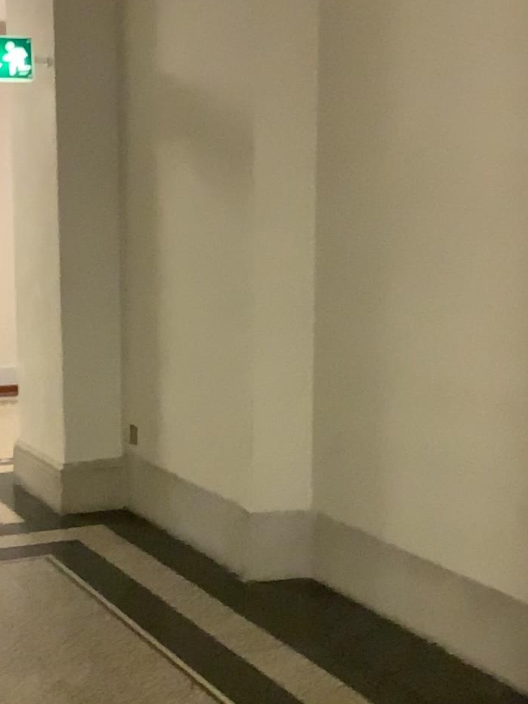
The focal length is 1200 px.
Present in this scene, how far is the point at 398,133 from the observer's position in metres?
4.34

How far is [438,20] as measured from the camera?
4105 millimetres

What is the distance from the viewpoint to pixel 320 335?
4.88 m

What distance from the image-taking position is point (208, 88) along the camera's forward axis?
4.86 m

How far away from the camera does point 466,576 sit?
4111 millimetres

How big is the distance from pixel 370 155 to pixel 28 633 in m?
2.17

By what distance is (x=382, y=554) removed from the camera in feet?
15.0

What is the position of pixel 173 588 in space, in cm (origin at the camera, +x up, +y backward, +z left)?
(-97, -485, 37)

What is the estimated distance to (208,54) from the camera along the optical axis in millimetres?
4847

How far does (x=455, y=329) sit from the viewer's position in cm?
411

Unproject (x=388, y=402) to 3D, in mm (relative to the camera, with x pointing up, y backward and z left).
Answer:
(-192, -4495, -463)

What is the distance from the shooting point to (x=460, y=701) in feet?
12.4

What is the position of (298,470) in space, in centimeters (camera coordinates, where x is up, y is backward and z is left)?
(-49, -496, -14)
